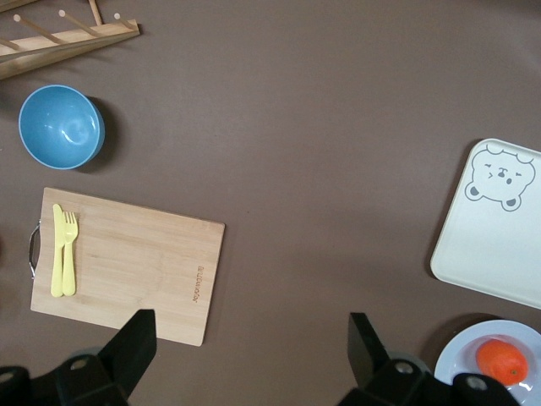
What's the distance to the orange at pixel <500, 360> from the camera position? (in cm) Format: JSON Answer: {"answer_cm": 56.9}
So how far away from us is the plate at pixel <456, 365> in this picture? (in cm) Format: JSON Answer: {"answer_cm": 61.0}
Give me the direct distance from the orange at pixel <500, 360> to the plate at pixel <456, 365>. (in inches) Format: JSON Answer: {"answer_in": 2.9}
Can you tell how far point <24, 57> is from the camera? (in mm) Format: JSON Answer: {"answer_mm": 540}
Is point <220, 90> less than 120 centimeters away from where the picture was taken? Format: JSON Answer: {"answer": true}
